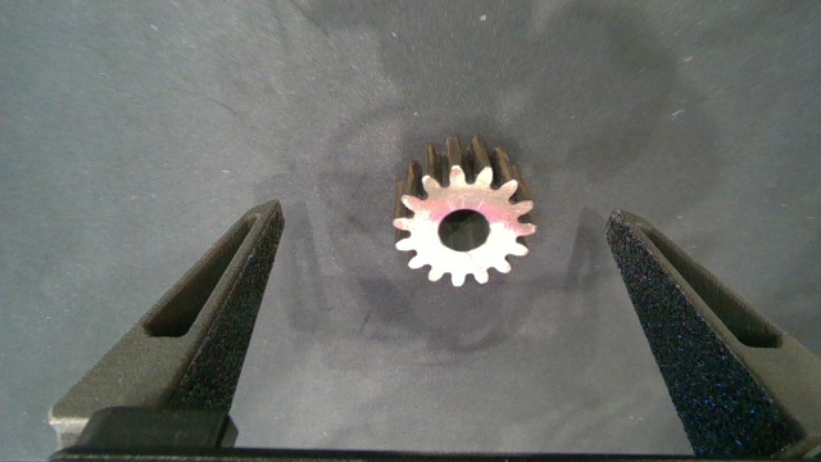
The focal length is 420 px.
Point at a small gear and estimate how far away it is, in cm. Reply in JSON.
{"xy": [463, 204], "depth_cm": 11.7}
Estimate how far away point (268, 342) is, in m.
0.187
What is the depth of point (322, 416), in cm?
21.7
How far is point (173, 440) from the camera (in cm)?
5.9
